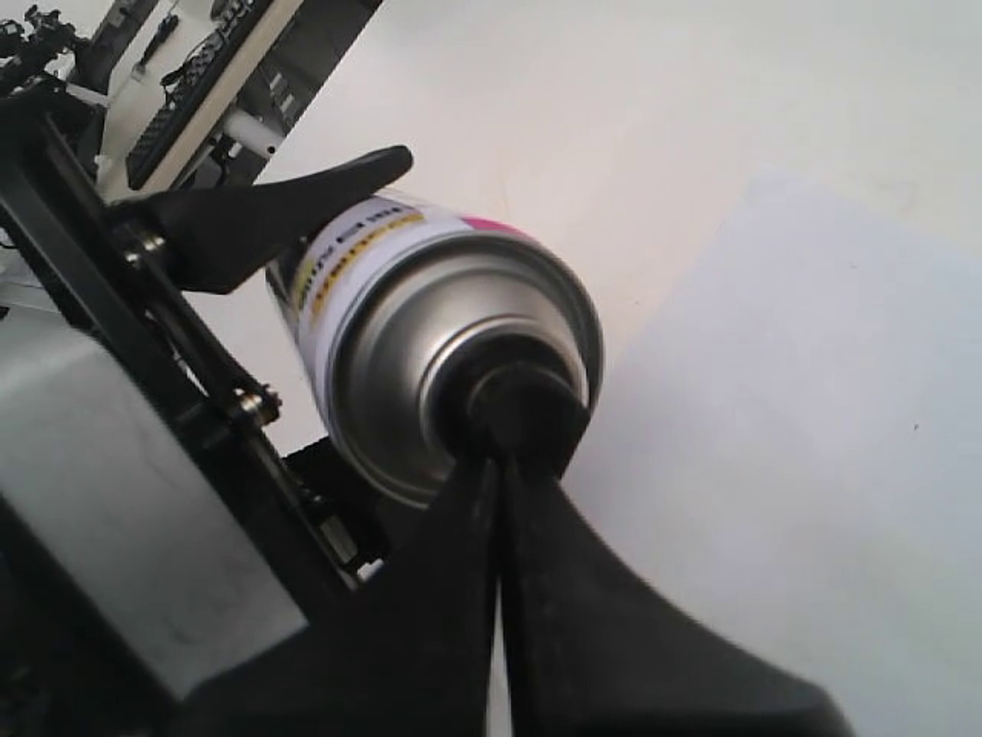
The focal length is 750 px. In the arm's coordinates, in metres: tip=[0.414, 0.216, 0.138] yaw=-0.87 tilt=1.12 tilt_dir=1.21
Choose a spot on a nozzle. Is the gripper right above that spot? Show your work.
Nozzle: at (522, 403)
Where the gripper would land: (882, 672)
Gap right in the picture: about 0.006 m, ignoring height (the point only appears left of the landing spot because of the viewpoint)
Gap up in the picture: about 0.024 m
Picture right, in the arm's axes = (cos(yaw), sin(yaw)) = (cos(-0.87), sin(-0.87)) = (0.645, -0.764)
Picture up, in the arm's axes = (-sin(yaw), cos(yaw)) = (0.764, 0.645)
Move = gap right * picture right + gap up * picture up = 0.006 * (0.645, -0.764) + 0.024 * (0.764, 0.645) = (0.022, 0.011) m
New position = tip + move = (0.414, 0.216) + (0.022, 0.011) = (0.436, 0.227) m
Distance to move = sqrt(0.022^2 + 0.011^2) = 0.025 m
Lined up (within 0.02 m)? 0.025 >= 0.02, so no
